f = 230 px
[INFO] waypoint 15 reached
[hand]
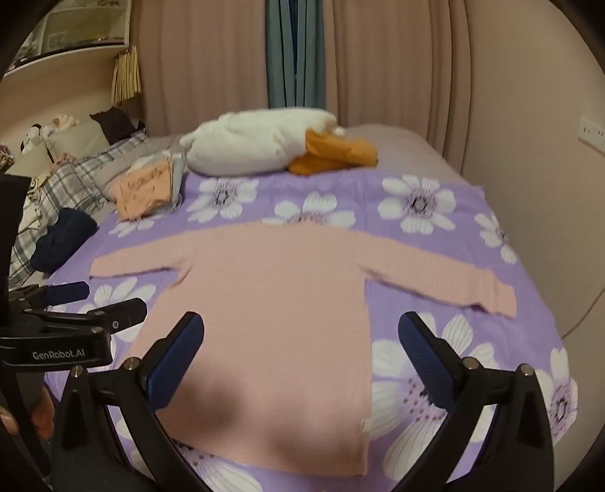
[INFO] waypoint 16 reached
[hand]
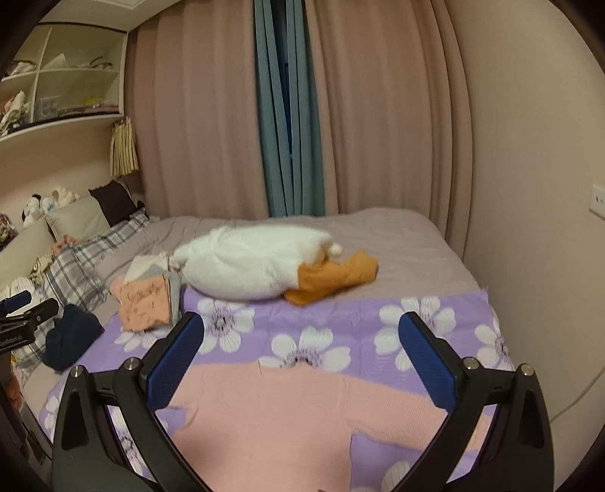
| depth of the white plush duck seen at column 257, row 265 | 64 cm |
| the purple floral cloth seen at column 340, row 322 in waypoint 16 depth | 61 cm |
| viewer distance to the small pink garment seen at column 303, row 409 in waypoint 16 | 42 cm |
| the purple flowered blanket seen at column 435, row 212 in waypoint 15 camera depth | 60 cm |
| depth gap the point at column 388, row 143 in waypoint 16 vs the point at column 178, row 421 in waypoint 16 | 76 cm |
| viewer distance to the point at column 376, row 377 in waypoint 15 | 26 cm |
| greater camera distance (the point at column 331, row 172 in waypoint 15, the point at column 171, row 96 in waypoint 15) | the point at column 171, row 96 in waypoint 15 |
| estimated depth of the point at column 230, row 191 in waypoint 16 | 140 cm |
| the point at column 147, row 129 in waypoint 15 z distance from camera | 136 cm |
